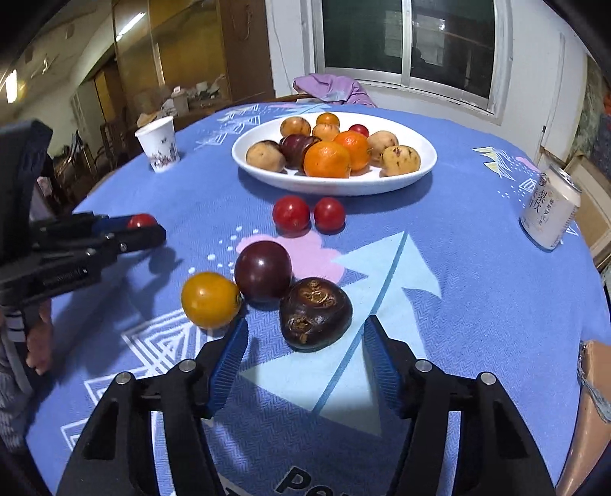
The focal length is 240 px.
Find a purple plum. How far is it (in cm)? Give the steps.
Location: (262, 272)
Opposite edges: (255, 241), (271, 301)
Size in the image = √((271 − 255)² + (301 − 241)²) = 62 px
Actual size ≈ 3.9 cm
Distance from the camera = focal length × actual size / size in the image = 240 × 3.9 / 62 = 15.1 cm
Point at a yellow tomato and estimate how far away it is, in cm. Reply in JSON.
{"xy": [210, 300], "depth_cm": 12.9}
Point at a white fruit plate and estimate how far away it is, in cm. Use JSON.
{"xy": [420, 174], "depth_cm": 19.5}
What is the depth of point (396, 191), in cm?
23.7
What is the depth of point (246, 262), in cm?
14.1
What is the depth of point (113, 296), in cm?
16.5
